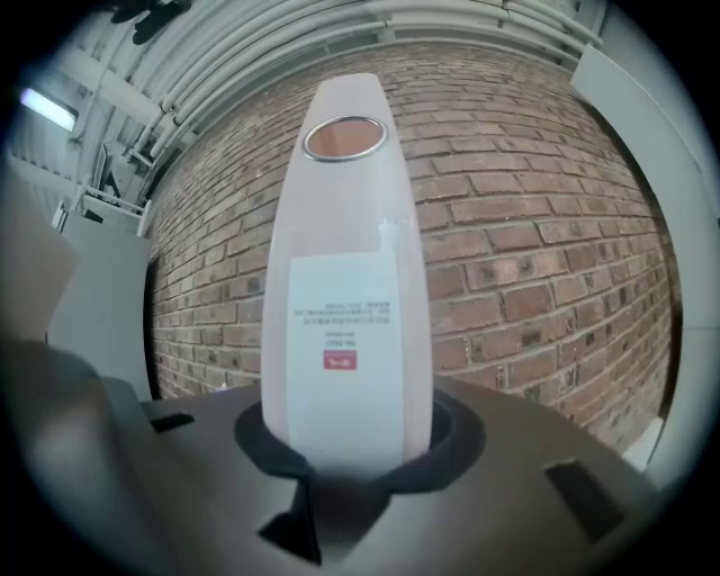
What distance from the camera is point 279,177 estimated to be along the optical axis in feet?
1.268

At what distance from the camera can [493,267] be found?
24.2cm

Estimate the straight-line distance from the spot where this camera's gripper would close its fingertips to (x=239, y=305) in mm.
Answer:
380

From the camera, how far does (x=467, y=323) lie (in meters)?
0.242

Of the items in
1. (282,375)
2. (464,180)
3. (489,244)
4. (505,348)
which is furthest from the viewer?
(464,180)

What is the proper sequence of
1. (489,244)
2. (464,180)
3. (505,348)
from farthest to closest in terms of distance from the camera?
(464,180) > (489,244) > (505,348)

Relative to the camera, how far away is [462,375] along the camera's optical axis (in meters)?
0.232

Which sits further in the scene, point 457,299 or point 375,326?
point 457,299

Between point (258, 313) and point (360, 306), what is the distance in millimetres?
362

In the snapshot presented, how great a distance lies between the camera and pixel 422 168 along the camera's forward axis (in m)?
0.295

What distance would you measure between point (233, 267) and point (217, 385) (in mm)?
335

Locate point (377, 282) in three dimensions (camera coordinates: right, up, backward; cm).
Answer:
(0.6, 0.1, -6.2)

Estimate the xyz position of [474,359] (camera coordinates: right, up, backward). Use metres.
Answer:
(0.184, -0.119, -0.231)

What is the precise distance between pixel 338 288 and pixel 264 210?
438 millimetres

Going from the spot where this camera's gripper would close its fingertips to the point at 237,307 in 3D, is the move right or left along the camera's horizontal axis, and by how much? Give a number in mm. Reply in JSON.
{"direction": "left", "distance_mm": 289}

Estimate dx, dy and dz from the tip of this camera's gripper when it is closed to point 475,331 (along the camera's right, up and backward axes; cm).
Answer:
(19.2, -2.0, -13.1)

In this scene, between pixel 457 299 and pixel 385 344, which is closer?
pixel 385 344

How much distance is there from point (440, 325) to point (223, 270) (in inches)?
20.91

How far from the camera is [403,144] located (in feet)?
1.025

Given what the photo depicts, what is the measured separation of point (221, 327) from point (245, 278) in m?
0.158

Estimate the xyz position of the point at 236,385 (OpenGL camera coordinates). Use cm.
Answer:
(-30.7, -24.9, -33.2)

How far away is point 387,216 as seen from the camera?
68 mm

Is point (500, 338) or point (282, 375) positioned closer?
point (282, 375)

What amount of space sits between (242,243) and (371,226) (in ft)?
1.479

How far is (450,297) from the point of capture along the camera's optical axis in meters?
0.255

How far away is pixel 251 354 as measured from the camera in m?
0.331

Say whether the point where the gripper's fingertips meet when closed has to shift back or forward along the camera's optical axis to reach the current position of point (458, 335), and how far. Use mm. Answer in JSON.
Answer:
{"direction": "forward", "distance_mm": 137}
